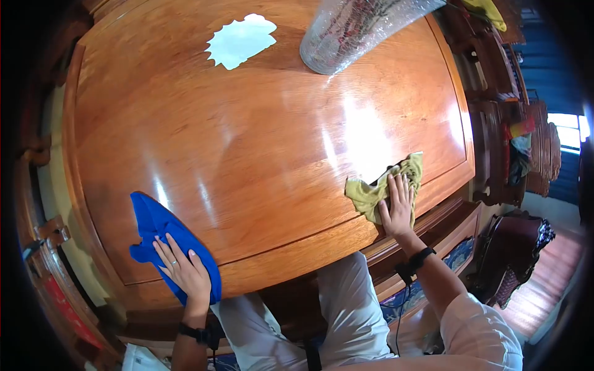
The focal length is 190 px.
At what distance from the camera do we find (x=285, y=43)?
335mm

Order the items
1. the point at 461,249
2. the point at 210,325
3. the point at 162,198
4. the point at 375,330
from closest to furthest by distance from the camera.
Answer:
1. the point at 162,198
2. the point at 375,330
3. the point at 210,325
4. the point at 461,249

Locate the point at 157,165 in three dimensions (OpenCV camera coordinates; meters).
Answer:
(-0.299, -0.037, 0.305)

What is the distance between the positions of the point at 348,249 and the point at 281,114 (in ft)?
1.15

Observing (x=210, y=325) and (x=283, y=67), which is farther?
(x=210, y=325)

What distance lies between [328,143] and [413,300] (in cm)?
83.6

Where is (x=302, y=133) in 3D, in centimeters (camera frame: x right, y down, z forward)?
(-0.2, -10.2, 37.6)

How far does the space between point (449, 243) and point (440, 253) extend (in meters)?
0.08

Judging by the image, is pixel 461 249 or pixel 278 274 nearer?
pixel 278 274

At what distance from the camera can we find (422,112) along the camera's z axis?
1.503 ft

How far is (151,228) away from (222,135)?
0.26 m

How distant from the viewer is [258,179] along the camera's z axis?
14.37 inches

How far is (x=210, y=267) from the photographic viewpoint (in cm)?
35.0

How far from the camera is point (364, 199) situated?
427 millimetres

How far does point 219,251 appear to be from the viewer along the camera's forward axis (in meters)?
0.36

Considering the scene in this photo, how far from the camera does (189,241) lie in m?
0.33

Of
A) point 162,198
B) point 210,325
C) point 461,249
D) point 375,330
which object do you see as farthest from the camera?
point 461,249

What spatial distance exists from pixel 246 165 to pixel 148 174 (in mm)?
222

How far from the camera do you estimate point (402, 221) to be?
0.42m

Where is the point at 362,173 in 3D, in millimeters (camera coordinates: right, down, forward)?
(138, -23, 427)

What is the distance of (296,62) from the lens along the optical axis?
347 mm

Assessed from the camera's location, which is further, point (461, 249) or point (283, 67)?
point (461, 249)

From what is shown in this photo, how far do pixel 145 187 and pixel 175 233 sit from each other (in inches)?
4.71
